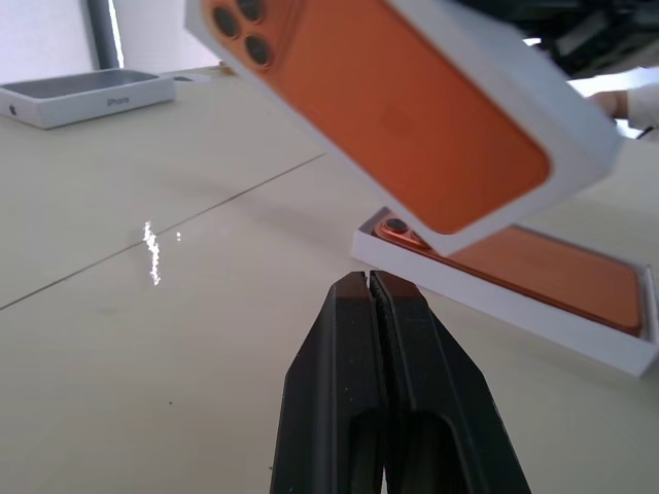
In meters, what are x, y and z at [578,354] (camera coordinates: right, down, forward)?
(0.136, 0.058, 0.220)

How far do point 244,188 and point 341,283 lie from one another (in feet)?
0.907

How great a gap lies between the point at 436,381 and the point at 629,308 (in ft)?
0.719

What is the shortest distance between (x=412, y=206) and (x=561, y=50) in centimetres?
8.5

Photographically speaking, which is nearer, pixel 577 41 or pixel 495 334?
pixel 577 41

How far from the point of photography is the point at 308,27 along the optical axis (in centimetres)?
12.4

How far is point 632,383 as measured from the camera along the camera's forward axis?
0.205m

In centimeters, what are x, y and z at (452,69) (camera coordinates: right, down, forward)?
(3.4, -5.0, 11.2)

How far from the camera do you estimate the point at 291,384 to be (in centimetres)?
6.5

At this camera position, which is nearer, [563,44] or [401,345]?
[401,345]

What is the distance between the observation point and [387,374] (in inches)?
2.56

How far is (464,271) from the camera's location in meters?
0.236

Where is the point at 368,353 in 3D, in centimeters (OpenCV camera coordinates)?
(0.6, 1.7, 6.5)

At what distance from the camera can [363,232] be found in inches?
10.33

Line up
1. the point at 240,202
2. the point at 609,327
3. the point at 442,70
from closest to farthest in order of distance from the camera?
the point at 442,70, the point at 609,327, the point at 240,202

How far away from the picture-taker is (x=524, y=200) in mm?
130

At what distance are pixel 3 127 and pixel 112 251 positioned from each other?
0.297 m

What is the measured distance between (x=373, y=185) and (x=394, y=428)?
0.107 metres

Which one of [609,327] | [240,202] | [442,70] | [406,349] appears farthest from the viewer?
[240,202]

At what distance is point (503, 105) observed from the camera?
0.114 m

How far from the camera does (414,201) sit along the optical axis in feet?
0.491

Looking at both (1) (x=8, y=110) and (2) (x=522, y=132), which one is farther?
(1) (x=8, y=110)
